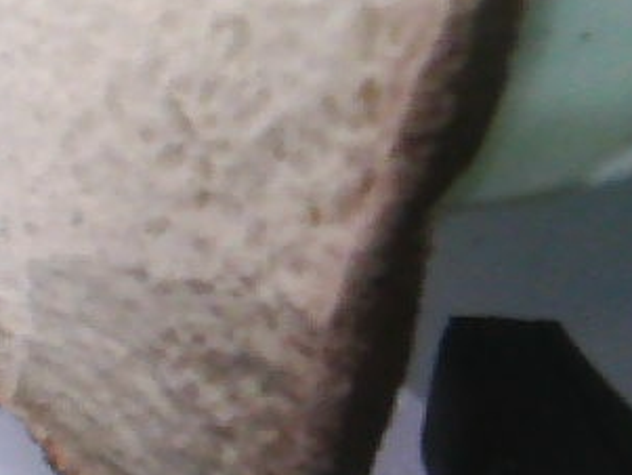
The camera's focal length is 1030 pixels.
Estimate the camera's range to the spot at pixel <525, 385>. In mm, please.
Roughly 104 millimetres

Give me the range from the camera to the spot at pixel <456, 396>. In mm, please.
Roughly 109 millimetres

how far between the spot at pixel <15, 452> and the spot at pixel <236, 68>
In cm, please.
Roughly 13.8 centimetres

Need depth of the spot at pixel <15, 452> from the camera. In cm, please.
Roughly 21.1 centimetres

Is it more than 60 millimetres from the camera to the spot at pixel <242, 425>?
Yes

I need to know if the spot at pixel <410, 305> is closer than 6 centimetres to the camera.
No

